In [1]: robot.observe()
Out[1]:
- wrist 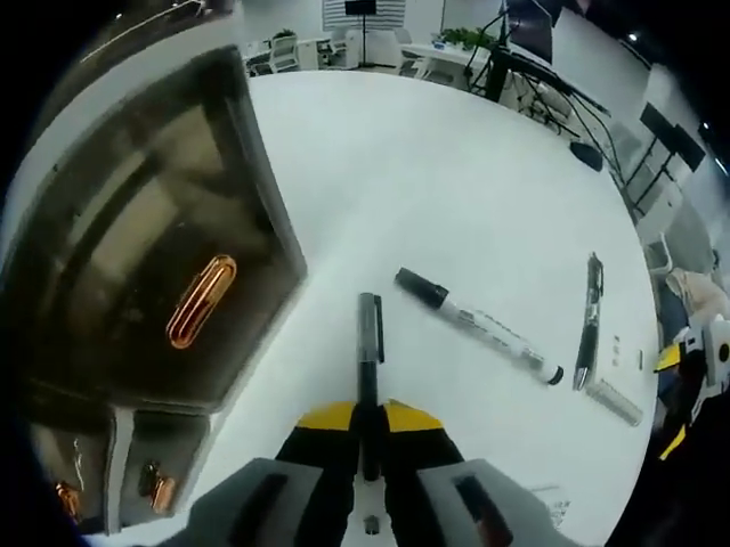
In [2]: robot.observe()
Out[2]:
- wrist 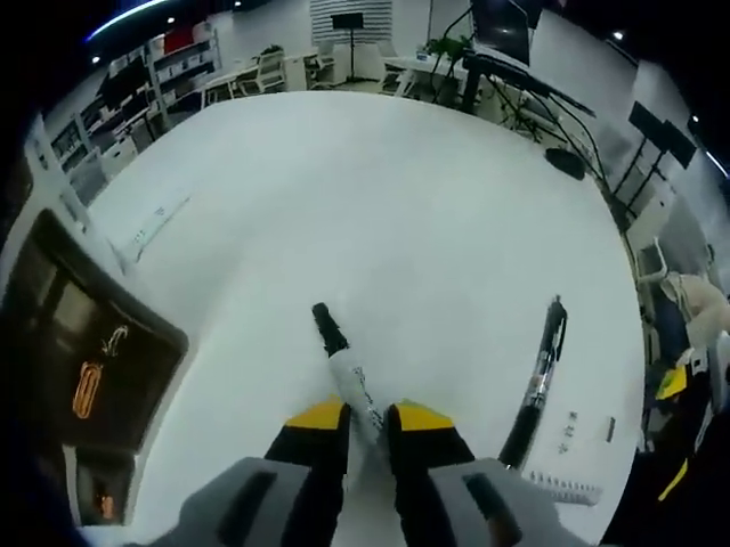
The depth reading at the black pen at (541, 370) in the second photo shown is 12.2 cm.
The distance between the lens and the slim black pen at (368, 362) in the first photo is 13.0 cm.
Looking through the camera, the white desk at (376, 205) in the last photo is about 20.0 cm away.
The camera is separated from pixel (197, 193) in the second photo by 22.4 cm.
